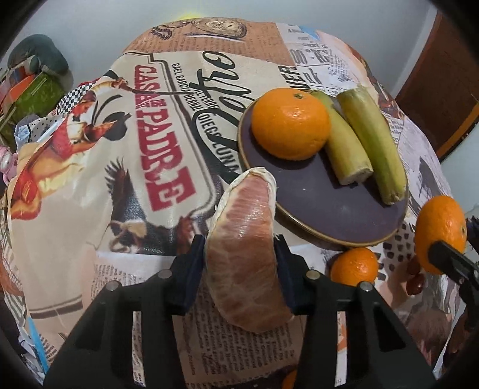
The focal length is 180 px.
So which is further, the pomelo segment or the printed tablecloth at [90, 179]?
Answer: The printed tablecloth
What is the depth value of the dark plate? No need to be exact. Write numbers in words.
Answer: Five inches
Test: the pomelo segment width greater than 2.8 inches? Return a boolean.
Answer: False
